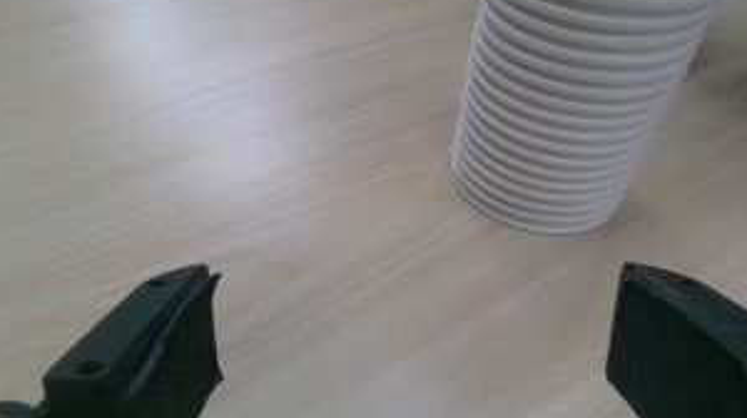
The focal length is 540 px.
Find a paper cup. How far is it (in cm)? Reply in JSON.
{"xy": [591, 28], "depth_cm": 15.4}
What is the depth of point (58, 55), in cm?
29.2
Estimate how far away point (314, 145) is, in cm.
24.5
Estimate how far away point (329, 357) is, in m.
0.171
